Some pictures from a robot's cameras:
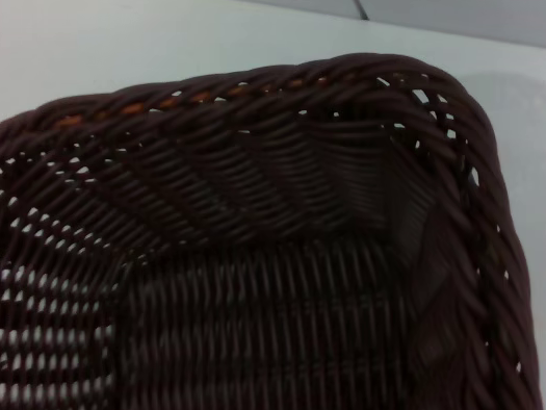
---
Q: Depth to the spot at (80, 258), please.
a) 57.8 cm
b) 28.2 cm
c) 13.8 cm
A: b) 28.2 cm
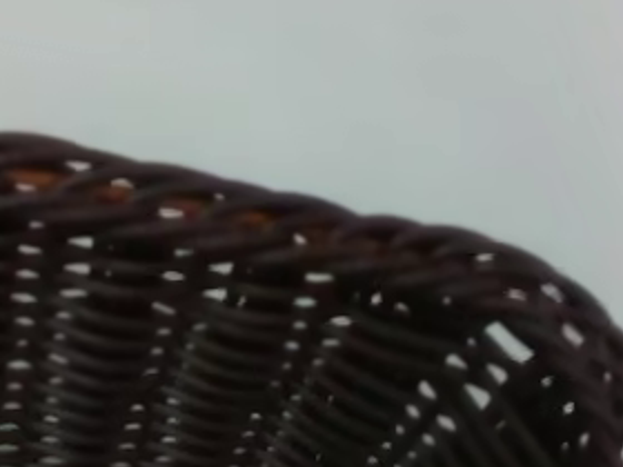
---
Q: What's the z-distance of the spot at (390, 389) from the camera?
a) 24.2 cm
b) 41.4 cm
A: a) 24.2 cm
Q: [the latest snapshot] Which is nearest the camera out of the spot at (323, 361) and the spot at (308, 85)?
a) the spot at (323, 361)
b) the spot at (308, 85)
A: a) the spot at (323, 361)
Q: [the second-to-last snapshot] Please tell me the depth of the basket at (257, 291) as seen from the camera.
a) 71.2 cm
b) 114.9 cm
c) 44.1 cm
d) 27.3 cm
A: d) 27.3 cm
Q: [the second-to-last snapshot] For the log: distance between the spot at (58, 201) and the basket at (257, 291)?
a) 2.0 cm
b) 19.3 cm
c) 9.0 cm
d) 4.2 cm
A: c) 9.0 cm
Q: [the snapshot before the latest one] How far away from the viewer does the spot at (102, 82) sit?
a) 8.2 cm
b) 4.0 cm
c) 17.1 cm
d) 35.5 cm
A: d) 35.5 cm
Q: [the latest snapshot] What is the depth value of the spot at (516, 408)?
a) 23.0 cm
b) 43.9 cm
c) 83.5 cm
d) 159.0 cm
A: a) 23.0 cm
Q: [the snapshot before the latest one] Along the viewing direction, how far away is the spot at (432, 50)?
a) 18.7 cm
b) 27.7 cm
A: b) 27.7 cm
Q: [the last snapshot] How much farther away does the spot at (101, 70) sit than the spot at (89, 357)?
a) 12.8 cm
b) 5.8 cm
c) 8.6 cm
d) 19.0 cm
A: a) 12.8 cm
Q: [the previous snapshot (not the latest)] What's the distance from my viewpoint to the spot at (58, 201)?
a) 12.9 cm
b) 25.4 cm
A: b) 25.4 cm
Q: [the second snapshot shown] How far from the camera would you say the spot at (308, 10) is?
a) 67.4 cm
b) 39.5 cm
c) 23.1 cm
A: b) 39.5 cm
